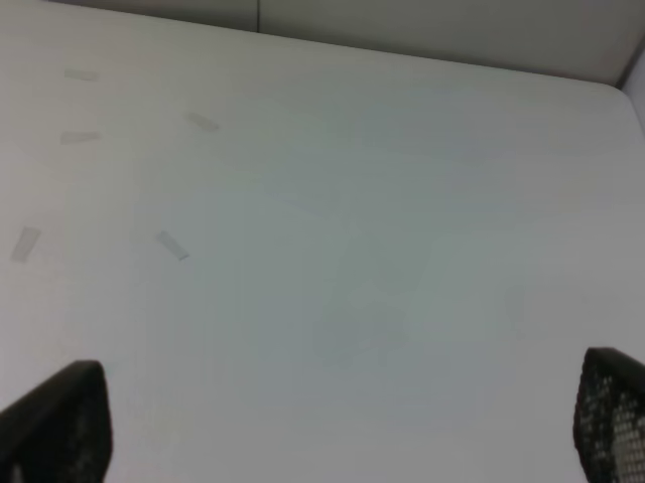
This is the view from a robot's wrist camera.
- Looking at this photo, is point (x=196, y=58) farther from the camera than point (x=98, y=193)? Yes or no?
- Yes
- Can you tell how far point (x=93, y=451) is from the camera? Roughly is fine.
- 11 cm
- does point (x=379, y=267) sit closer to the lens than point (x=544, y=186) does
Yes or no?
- Yes
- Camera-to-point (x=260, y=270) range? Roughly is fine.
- 46 cm
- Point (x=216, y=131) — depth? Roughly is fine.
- 55 cm
